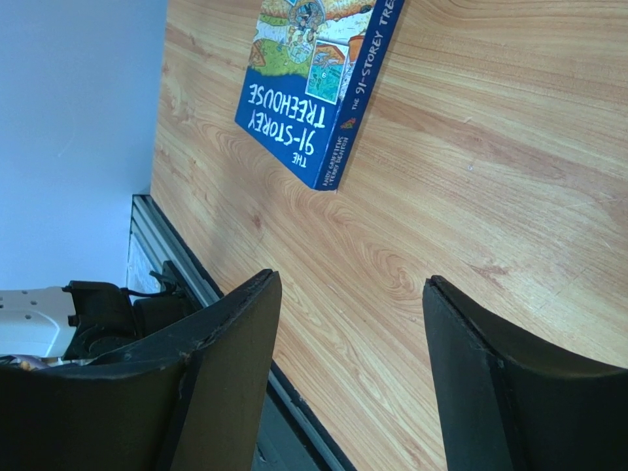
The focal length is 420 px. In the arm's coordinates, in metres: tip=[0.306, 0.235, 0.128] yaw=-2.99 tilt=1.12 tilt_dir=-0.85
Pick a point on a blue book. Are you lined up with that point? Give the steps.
Blue book: pixel (321, 40)
Where the gripper would land if it went straight down: (508, 262)
Error right in the image ≈ -0.124 m
Error up in the image ≈ 0.150 m
Image right, in the arm's axes = (cos(yaw), sin(yaw)) = (cos(-2.99), sin(-2.99)) = (-0.989, -0.151)
Image up, in the arm's axes = (-sin(yaw), cos(yaw)) = (0.151, -0.989)
Move = error right × image right + error up × image up = -0.124 × (-0.989, -0.151) + 0.150 × (0.151, -0.989) = (0.145, -0.130) m
Goal = tip + move = (0.306, 0.235) + (0.145, -0.130) = (0.451, 0.105) m
Length of the move = √(0.145² + (-0.130)²) = 0.195 m
Lined up (within 0.02 m)? 0.195 ≥ 0.02, so no
